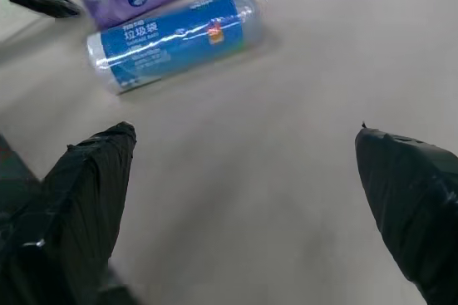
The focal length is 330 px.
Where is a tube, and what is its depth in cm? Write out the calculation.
Location: (174, 36)
Edges: (95, 69), (259, 6)
Size in pixels = √((259 − 95)² + (69 − 6)²) = 176 px
Actual size ≈ 15.3 cm
Depth = focal length × actual size ÷ size in pixels = 330 × 15.3 ÷ 176 = 28.7 cm
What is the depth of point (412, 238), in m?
0.072
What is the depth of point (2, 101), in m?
0.350
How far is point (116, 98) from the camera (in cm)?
30.4
